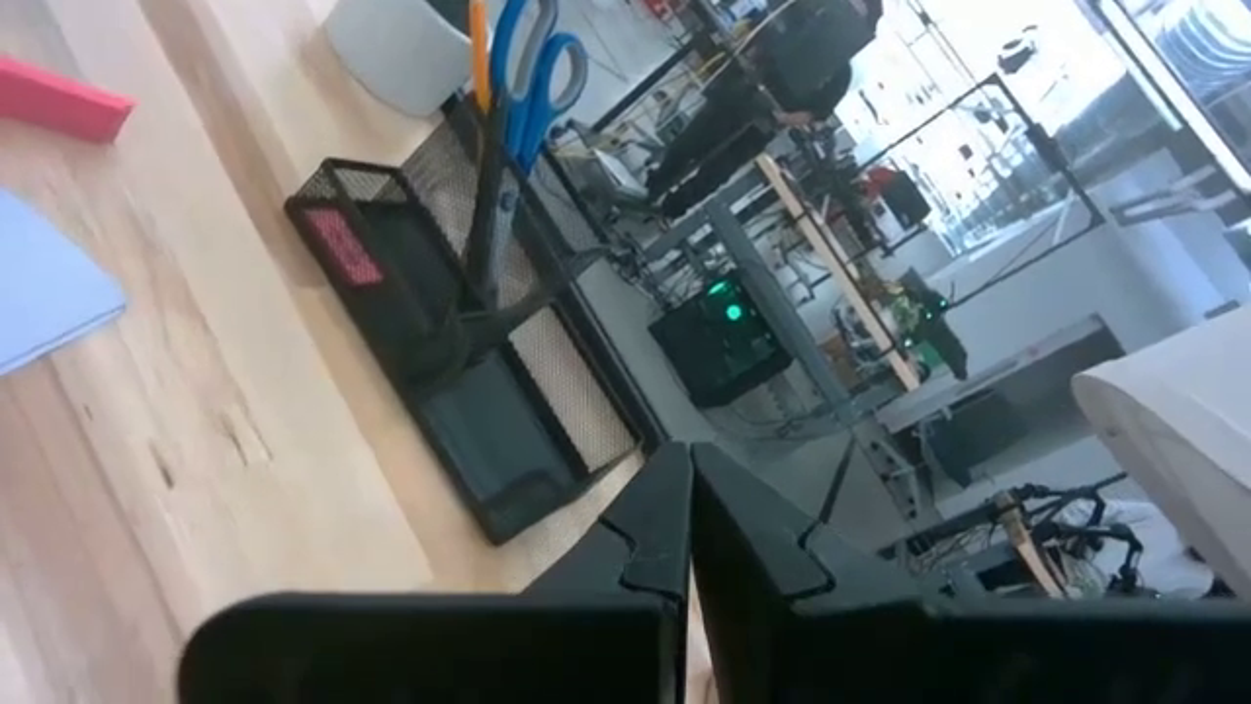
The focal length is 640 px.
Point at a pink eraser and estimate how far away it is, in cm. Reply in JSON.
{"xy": [49, 100], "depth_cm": 23.5}
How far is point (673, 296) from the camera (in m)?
3.16
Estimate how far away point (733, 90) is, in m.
3.05
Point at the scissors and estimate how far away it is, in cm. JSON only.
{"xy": [528, 108], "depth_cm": 34.8}
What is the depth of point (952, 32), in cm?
330.8
